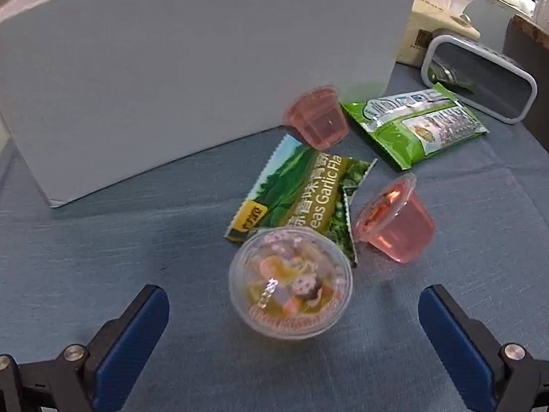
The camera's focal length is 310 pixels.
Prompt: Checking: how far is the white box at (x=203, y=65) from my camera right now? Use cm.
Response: The camera is 14.7 cm from the white box at (x=203, y=65).

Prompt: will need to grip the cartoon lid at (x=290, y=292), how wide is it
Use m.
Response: roughly 0.047 m

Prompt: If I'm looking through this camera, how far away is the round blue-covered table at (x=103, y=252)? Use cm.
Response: About 13.6 cm.

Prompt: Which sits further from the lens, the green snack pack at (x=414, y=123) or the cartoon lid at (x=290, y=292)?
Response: The green snack pack is more distant.

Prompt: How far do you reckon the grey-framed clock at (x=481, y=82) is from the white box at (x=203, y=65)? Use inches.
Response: ~11.4 in

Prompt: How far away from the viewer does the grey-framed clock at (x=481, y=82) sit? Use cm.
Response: The camera is 27.3 cm from the grey-framed clock at (x=481, y=82).

